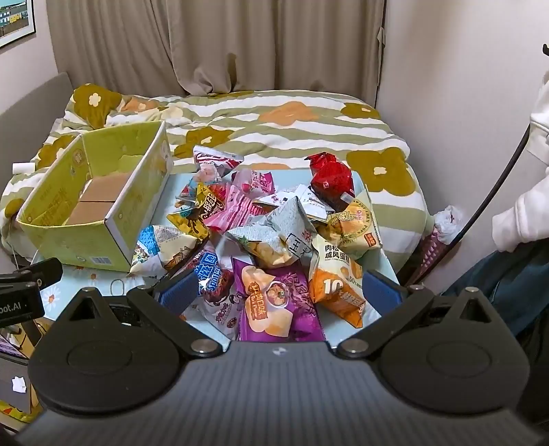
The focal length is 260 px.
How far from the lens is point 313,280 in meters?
0.295

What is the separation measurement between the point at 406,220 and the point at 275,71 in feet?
3.961

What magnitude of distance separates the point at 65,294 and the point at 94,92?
1190 mm

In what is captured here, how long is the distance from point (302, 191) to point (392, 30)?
1.312m

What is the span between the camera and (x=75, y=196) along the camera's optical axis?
45.8cm

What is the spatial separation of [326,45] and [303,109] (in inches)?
20.55

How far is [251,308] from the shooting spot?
0.268 meters

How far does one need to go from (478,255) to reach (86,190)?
3.913 feet

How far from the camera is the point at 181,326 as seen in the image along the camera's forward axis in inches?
2.50

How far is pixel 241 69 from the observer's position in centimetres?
129.8

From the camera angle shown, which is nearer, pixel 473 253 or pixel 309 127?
pixel 473 253

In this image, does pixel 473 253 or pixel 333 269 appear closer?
pixel 333 269

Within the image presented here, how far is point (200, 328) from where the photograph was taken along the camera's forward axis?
0.317 meters

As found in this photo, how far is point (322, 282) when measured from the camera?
11.32 inches

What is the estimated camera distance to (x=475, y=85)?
594mm

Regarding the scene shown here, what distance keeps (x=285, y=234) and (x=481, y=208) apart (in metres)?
0.531

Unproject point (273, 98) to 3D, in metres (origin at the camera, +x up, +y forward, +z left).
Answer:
(0.568, 1.192, 0.023)

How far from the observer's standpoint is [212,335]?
1.017ft

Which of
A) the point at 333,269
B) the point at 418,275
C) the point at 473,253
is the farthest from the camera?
the point at 418,275

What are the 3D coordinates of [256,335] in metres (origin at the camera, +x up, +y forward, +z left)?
(-0.131, 0.250, 0.024)

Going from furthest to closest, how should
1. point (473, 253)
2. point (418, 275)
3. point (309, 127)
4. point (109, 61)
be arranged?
point (109, 61) > point (309, 127) > point (418, 275) > point (473, 253)

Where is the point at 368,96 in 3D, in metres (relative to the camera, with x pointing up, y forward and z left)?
(0.730, 1.422, -0.568)

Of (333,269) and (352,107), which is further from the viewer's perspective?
(352,107)
